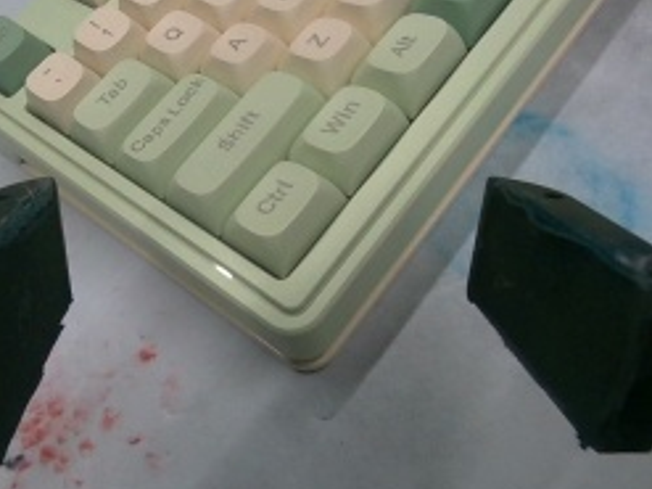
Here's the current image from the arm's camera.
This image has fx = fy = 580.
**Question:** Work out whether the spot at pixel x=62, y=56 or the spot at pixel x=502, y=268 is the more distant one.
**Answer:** the spot at pixel x=62, y=56

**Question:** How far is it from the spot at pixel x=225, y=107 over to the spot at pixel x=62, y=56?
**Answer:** approximately 2.0 inches

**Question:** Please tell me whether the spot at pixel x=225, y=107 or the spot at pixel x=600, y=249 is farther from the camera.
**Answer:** the spot at pixel x=225, y=107

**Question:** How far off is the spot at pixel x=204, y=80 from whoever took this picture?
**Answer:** approximately 5.4 inches

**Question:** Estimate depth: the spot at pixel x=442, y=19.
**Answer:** approximately 5.5 inches

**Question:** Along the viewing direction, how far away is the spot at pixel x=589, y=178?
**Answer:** approximately 5.6 inches

